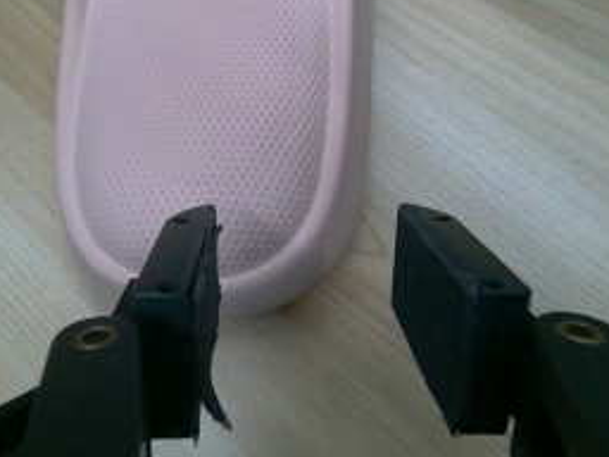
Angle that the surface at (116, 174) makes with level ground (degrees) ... 12
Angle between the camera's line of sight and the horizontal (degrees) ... 78
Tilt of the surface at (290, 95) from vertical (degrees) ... 76
